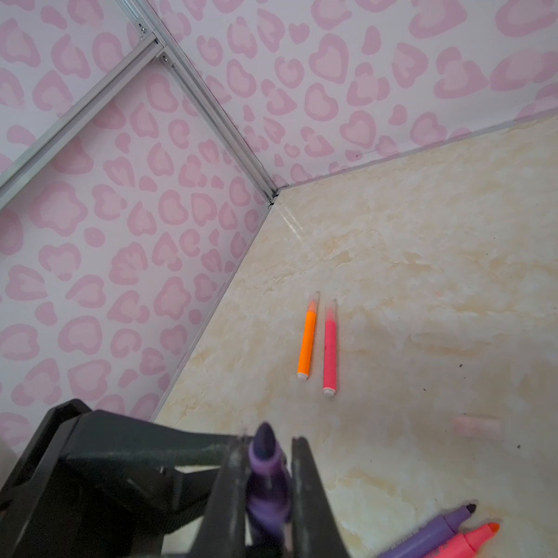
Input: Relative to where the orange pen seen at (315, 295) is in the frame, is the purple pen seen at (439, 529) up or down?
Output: Down
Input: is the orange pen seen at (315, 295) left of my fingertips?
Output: No
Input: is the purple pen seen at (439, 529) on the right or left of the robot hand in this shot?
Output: Right
